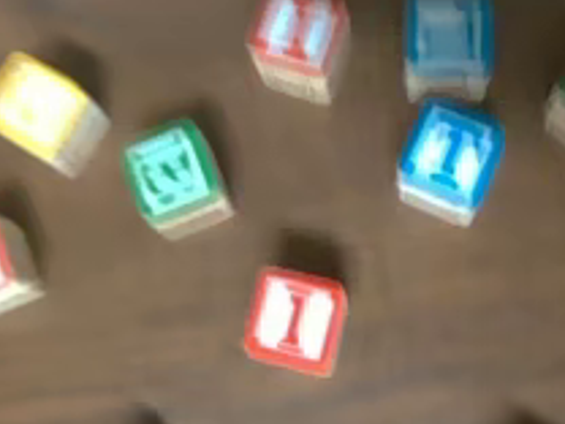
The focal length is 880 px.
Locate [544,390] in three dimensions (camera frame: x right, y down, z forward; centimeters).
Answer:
(9.7, 6.6, 32.5)

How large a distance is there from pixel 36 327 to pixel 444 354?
16.1 centimetres

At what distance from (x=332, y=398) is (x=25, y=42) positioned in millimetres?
197

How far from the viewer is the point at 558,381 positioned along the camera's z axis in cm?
32.5

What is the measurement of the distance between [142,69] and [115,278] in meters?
0.088

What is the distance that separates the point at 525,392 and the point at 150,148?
0.166 meters

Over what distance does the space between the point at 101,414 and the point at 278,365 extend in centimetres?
7.2

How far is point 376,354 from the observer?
1.098 ft

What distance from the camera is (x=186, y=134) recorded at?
12.95 inches

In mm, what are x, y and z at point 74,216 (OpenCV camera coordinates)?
(-85, 2, 359)

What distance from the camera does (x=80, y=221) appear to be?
1.176 ft

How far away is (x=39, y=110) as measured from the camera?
335 millimetres

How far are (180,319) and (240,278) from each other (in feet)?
0.093

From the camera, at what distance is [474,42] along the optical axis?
0.322m

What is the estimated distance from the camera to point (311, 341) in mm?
308

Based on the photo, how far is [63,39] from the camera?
375mm

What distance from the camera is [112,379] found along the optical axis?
34.4 cm

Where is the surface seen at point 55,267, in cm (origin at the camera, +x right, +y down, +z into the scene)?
(-9.2, 2.3, 35.6)
